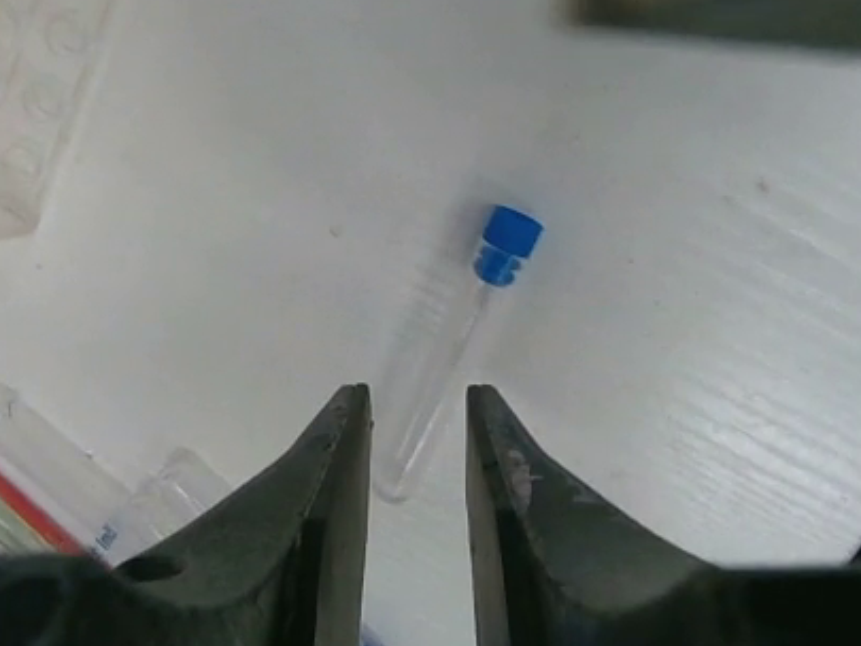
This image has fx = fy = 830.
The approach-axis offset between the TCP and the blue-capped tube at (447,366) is 0.04 m.
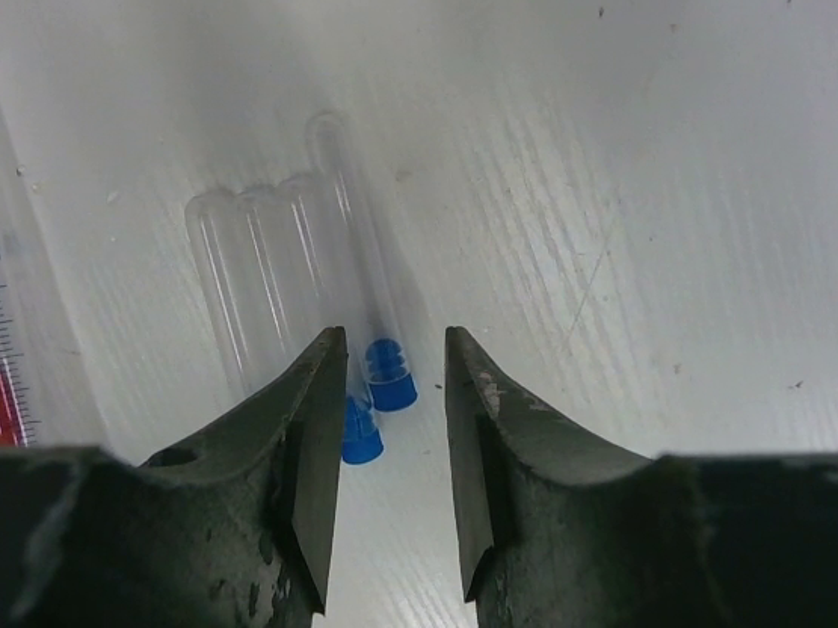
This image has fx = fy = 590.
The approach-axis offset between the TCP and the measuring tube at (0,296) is 0.02 m.
